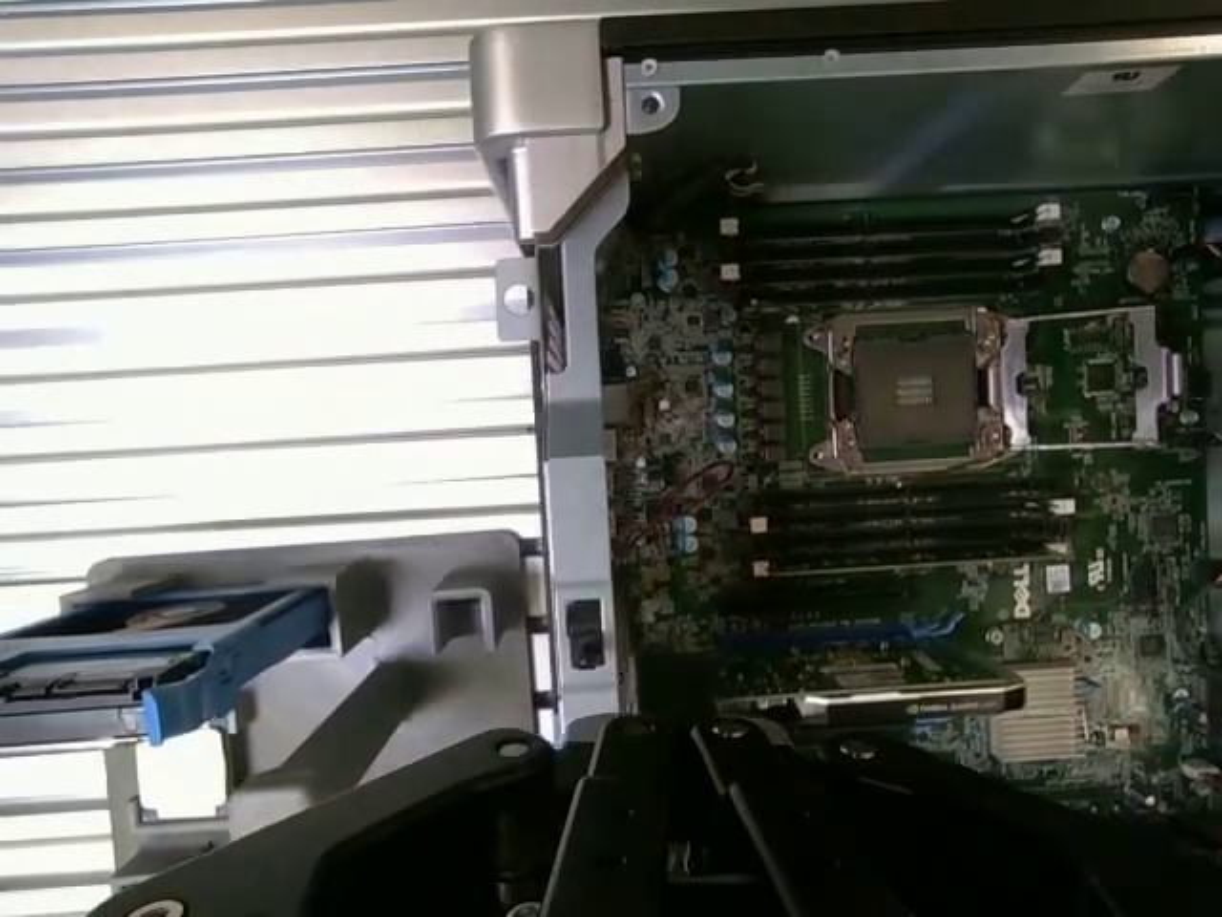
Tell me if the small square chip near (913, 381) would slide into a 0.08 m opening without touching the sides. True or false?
true
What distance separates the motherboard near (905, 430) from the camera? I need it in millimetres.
356
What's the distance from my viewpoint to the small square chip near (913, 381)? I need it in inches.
14.0
